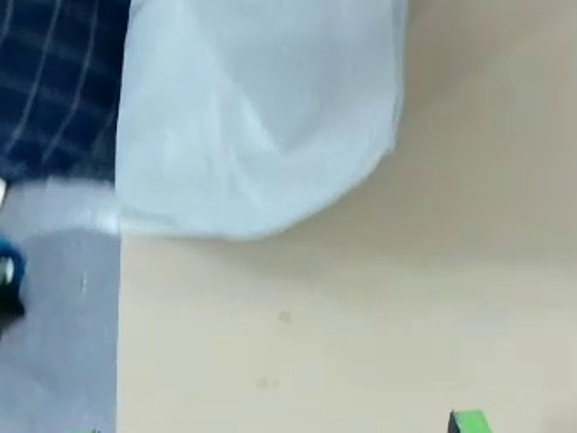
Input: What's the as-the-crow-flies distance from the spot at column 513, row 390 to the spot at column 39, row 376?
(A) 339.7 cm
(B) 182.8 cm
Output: B
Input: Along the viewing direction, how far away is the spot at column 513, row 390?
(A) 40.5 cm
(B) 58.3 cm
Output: A
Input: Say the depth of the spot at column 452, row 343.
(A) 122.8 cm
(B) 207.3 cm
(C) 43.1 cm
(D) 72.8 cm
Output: C
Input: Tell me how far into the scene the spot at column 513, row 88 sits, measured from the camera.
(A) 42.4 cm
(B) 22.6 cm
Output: A
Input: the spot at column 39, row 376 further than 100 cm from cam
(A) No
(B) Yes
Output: B
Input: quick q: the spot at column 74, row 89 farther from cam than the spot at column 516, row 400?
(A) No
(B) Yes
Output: B
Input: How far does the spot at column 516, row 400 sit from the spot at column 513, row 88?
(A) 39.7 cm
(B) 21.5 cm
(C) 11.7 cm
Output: B
